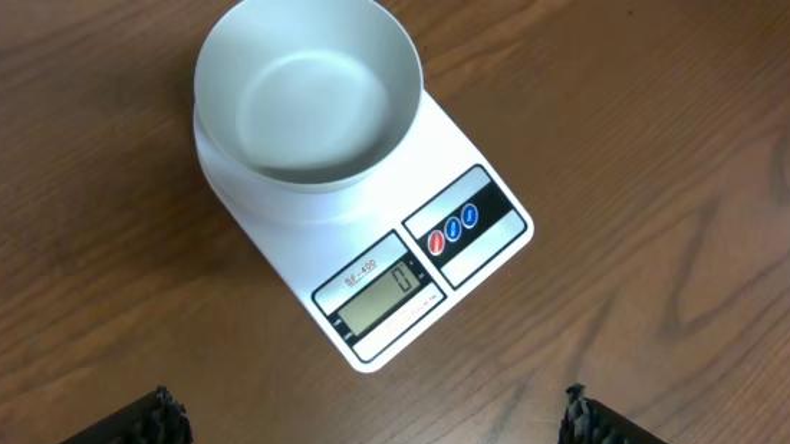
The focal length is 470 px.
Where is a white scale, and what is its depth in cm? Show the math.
Pixel: (458, 165)
Opposite edges: (267, 257), (449, 116)
Size in the image = sqrt((449 - 267)**2 + (257 - 116)**2) = 230 px
True size ~ 15.2 cm
Distance from the camera = focal length * true size / size in the image = 470 * 15.2 / 230 = 31.1 cm
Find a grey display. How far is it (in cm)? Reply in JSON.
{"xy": [381, 301], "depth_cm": 29.1}
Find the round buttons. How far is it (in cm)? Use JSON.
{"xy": [453, 227], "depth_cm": 30.3}
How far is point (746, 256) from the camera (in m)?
0.330
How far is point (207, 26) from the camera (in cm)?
34.0
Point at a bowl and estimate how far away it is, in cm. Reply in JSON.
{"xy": [305, 107], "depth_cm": 28.7}
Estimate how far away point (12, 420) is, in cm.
27.9
